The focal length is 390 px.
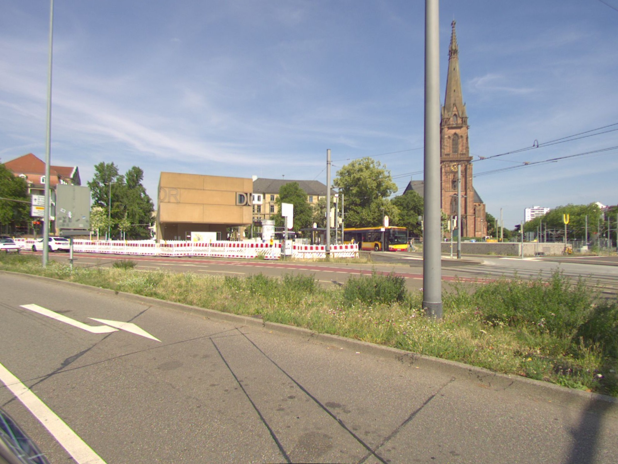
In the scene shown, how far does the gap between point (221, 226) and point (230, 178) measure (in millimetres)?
6096

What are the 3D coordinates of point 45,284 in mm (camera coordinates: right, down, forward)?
(-7945, 1546, 11633)

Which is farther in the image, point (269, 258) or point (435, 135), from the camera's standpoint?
point (269, 258)

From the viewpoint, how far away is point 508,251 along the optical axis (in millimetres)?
40405

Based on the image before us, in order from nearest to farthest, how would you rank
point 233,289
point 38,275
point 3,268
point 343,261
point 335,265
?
point 233,289, point 38,275, point 3,268, point 335,265, point 343,261

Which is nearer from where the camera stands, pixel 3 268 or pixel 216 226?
pixel 3 268

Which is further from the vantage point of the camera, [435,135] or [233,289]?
[233,289]

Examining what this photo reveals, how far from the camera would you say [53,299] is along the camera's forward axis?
350 inches

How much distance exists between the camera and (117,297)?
887 centimetres

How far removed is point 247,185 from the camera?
40.5m

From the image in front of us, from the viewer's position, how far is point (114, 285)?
1057cm

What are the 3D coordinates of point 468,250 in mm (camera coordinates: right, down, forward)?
(18791, 2136, 45377)

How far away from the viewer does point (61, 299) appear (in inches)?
351

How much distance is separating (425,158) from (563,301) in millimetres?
2860

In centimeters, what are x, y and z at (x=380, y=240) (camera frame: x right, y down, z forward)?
(825, 99, 4450)

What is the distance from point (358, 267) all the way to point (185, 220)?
23398mm

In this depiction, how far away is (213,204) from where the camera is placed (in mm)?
39055

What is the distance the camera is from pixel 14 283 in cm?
1232

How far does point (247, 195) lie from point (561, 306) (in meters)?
36.6

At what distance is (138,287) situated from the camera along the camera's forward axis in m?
9.72

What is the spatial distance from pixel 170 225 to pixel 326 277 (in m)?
30.0

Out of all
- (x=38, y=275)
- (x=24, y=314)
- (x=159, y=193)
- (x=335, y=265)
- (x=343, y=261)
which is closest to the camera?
(x=24, y=314)

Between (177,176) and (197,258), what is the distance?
42.2 feet
